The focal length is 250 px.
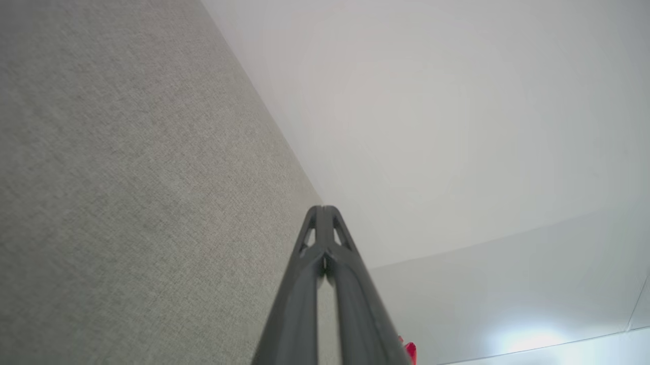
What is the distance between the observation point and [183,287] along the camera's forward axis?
16.8cm

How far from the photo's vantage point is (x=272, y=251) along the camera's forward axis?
0.266 meters

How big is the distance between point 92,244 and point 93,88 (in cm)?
10.0

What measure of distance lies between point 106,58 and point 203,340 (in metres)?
0.213

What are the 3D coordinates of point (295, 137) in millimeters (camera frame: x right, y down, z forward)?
(-72, -95, 644)

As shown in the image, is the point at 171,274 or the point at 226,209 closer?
the point at 171,274

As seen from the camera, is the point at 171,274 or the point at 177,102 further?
the point at 177,102

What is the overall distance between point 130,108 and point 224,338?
0.184 metres

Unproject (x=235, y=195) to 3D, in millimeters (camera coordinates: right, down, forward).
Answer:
(-87, 22, 245)

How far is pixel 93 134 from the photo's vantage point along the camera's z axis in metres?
0.147

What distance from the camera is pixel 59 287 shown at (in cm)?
11.4

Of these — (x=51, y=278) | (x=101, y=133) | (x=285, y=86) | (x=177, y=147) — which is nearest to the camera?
(x=51, y=278)

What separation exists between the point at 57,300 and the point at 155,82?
168mm

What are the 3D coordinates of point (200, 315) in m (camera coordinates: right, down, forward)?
(-0.087, 0.100, 0.173)

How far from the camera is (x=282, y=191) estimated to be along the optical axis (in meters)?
0.343

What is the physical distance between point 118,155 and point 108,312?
0.303 feet

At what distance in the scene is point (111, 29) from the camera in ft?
0.606

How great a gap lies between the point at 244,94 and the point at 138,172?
0.225 meters

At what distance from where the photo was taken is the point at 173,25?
0.264 meters

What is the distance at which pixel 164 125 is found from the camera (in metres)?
0.198

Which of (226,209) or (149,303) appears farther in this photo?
(226,209)

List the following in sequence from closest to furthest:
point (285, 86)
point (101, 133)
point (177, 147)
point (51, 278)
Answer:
point (51, 278) → point (101, 133) → point (177, 147) → point (285, 86)

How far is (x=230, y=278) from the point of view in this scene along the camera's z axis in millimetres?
205
